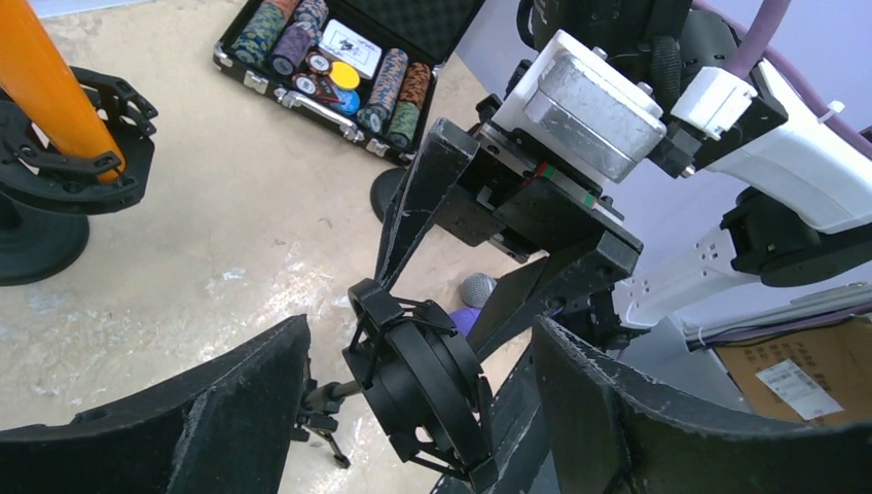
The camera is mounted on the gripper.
Measure how far the stand at (43, 237) is from the gripper's fingertips.
=> 0.447 m
